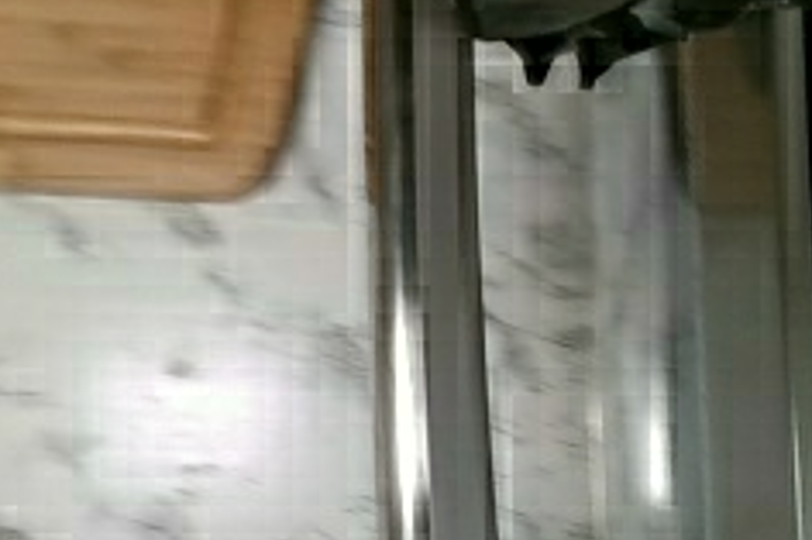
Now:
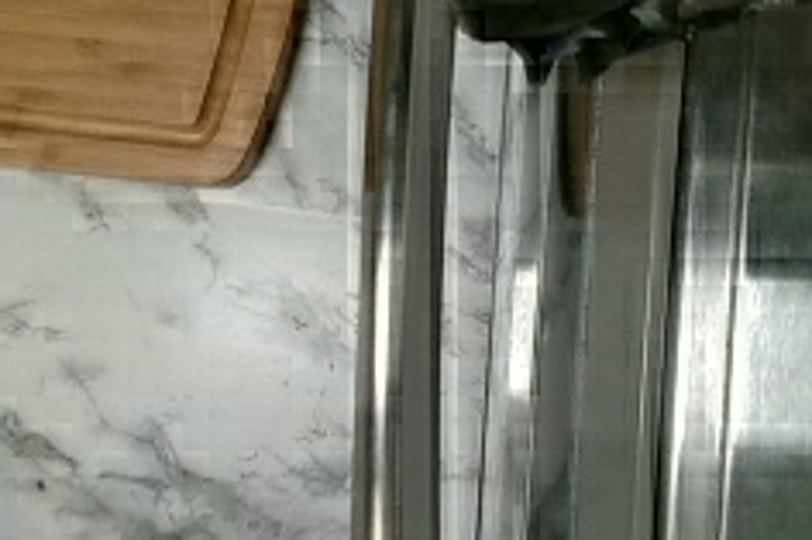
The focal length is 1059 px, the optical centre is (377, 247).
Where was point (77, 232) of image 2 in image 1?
[54, 267]
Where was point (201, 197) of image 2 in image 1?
[209, 215]
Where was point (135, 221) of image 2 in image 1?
[129, 249]
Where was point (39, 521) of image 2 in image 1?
out of view
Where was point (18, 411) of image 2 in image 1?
out of view
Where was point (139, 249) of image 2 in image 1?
[135, 283]
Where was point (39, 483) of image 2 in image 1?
out of view
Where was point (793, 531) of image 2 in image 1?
out of view
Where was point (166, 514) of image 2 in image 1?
out of view
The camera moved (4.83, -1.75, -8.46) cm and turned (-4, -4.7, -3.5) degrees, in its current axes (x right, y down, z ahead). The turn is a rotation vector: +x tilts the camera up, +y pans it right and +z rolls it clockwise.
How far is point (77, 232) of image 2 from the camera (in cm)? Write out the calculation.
In image 1: (54, 267)
Lens distortion: small
Without the rotation = (54, 267) rotated by (4, 4.7, 3.5) degrees = (148, 177)
Parallax in x = 148 - 77 = 71 px
Pixels from centre = 148 - 377 = -229 px
Depth = (focal length * move right - pixels from centre * move ahead) / parallax = (1059 * 4.83 - (-229) * (-8.46)) / 71 = (5114.97 - 1937.34) / 71 = 3177.63 / 71 = 44.8 cm
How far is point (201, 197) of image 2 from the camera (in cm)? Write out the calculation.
In image 1: (209, 215)
Lens distortion: small
Without the rotation = (209, 215) rotated by (4, 4.7, 3.5) degrees = (301, 134)
Parallax in x = 301 - 201 = 100 px
Pixels from centre = 301 - 377 = -76 px
Depth = (focal length * move right - pixels from centre * move ahead) / parallax = (1059 * 4.83 - (-76) * (-8.46)) / 100 = (5114.97 - 642.96) / 100 = 4472.01 / 100 = 44.7 cm
